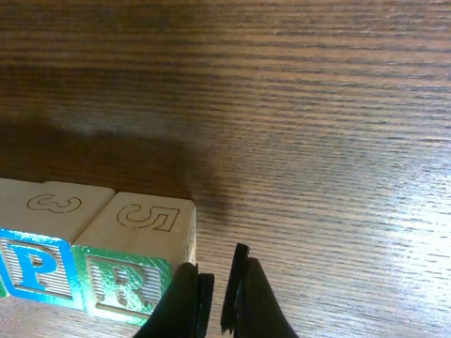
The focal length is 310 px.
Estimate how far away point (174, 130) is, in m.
0.098
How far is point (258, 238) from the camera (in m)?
0.109
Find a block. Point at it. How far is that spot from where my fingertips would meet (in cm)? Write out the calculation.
Where the fingertips would meet: at (197, 279), depth ≈ 9.5 cm
Block: at (132, 247), depth ≈ 8.5 cm
Forward = object depth - fingertip depth = 8.5 - 9.5 = -1.0 cm
Right of the fingertips ≈ -1.8 cm
Down from the fingertips ≈ -1.3 cm
Total distance = √(forward² + right² + down²) = √((-1.0)² + (-1.8)² + (-1.3)²) = 2.4 cm
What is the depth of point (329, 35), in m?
0.078
